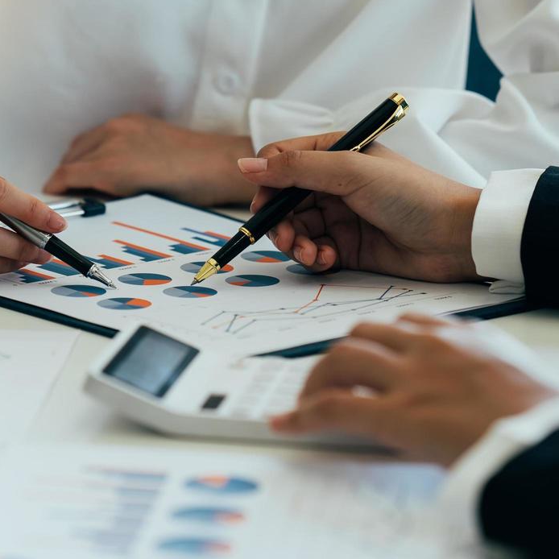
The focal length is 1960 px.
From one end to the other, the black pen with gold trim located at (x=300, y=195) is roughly 13.5 cm.
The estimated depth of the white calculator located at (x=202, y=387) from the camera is 78.3 cm.
